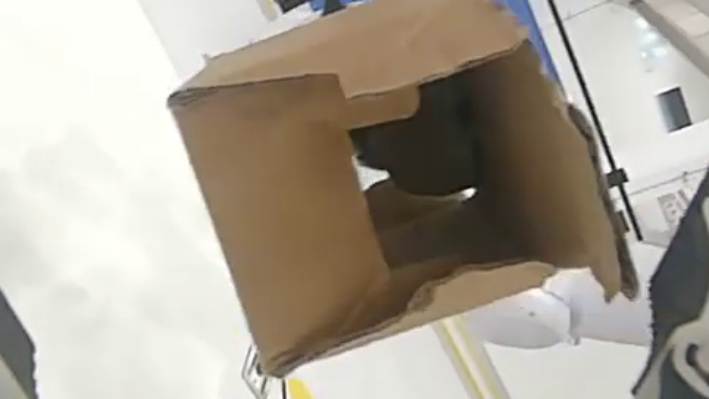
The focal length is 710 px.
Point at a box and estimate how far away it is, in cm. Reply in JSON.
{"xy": [281, 227], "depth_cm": 17.9}
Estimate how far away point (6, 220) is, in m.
0.47
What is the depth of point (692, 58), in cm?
669.9
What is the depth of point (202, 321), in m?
0.66
